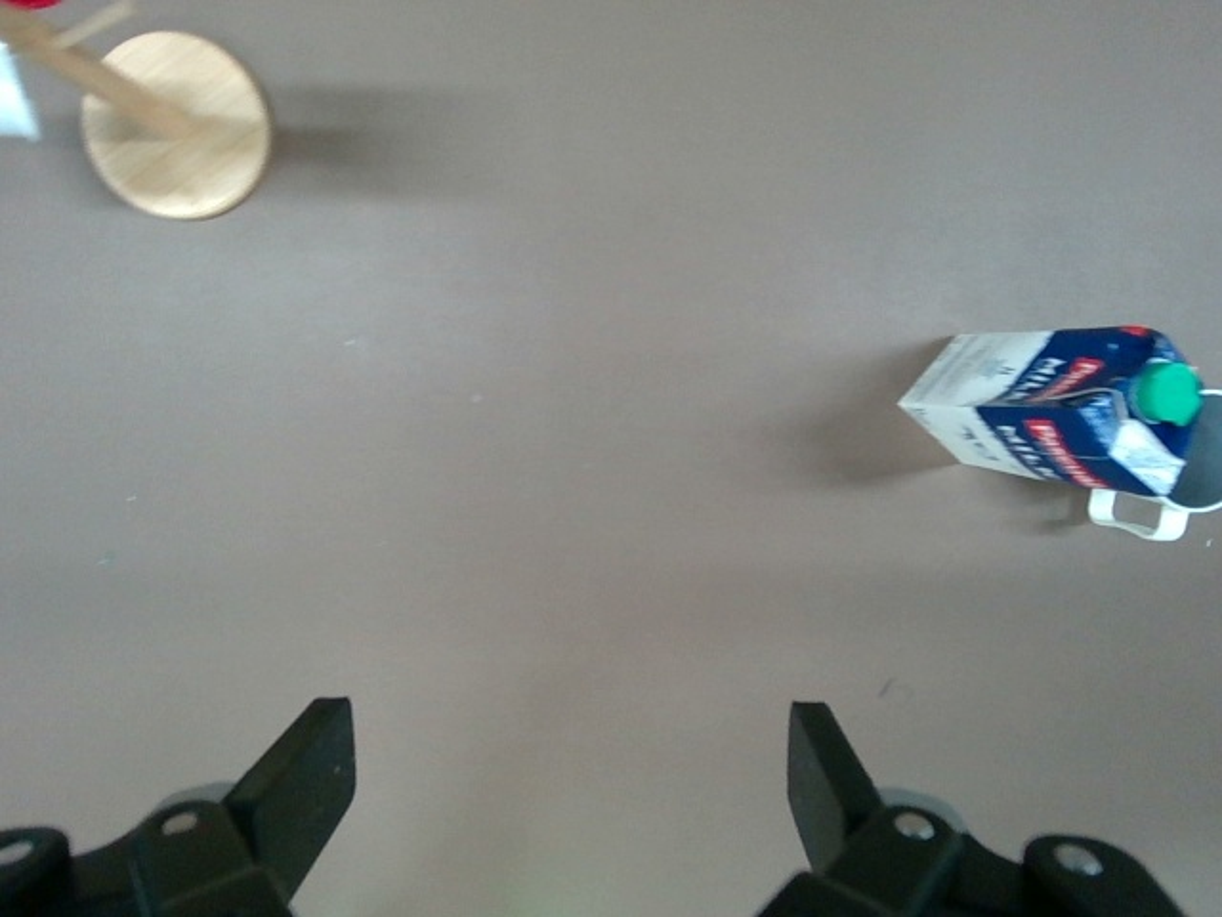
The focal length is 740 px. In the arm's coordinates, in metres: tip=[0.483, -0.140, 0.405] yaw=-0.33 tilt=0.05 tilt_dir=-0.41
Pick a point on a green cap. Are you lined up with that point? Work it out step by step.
Green cap: at (1165, 386)
Where the gripper would land: (580, 499)
Gap right in the picture ≈ 0.310 m
Gap up in the picture ≈ 0.076 m
Picture right, in the arm's axes = (cos(yaw), sin(yaw)) = (cos(-0.33), sin(-0.33)) = (0.946, -0.324)
Picture up, in the arm's axes = (-sin(yaw), cos(yaw)) = (0.324, 0.946)
Move = gap right × picture right + gap up × picture up = 0.310 × (0.946, -0.324) + 0.076 × (0.324, 0.946) = (0.318, -0.029) m
Goal = tip + move = (0.483, -0.140) + (0.318, -0.029) = (0.801, -0.169) m
Length of the move = √(0.318² + (-0.029)²) = 0.319 m
Lined up (within 0.02 m)? 0.319 ≥ 0.02, so no
